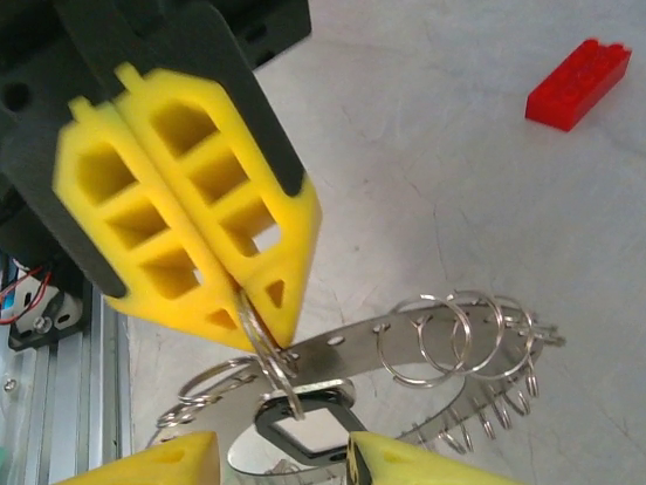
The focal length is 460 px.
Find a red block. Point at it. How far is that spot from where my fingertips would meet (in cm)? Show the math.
Where the fingertips would meet: at (282, 456), depth ≈ 9.3 cm
Red block: at (589, 73), depth ≈ 29.8 cm
Ahead = object depth - fingertip depth = 29.8 - 9.3 = 20.5 cm
Right of the fingertips ≈ 20.4 cm
Down from the fingertips ≈ -17.2 cm
Straight-line distance = sqrt(ahead^2 + right^2 + down^2) = sqrt(20.5^2 + 20.4^2 + (-17.2)^2) = 33.6 cm
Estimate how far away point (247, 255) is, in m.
0.098
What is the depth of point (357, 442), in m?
0.084
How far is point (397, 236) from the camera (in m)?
0.306
